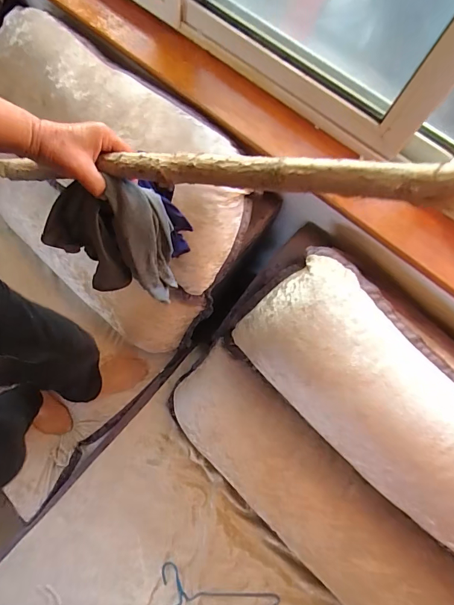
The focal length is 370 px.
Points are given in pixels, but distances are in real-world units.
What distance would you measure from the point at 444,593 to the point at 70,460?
92.2cm

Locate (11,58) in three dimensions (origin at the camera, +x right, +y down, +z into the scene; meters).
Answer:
(-0.510, -0.578, 0.786)

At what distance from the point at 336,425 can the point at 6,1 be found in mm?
1350

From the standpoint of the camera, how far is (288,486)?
89.9cm

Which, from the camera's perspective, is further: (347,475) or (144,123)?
(347,475)

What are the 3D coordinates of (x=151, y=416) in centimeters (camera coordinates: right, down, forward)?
(-21.8, 31.7, 105.8)

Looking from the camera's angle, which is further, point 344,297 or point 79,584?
point 79,584

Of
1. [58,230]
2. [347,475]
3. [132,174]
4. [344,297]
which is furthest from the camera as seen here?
[347,475]

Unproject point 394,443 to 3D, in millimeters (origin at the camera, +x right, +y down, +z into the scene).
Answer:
(284, 239, 683)

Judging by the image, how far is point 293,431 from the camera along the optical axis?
2.902ft

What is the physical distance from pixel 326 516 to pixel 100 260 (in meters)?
0.757

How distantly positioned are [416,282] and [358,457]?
13.71 inches

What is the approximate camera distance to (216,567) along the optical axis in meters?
0.978

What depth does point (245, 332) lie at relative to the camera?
816mm

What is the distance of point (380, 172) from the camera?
264 mm

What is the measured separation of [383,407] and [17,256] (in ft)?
3.504

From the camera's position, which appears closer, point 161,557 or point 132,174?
point 132,174

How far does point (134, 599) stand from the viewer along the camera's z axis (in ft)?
3.103

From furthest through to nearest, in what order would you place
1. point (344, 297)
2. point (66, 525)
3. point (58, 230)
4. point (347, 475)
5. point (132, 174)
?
point (66, 525)
point (347, 475)
point (344, 297)
point (58, 230)
point (132, 174)

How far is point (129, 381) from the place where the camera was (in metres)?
1.083

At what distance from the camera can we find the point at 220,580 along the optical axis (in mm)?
975

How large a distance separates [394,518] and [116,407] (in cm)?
72.5

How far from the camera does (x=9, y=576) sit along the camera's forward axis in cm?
92.8
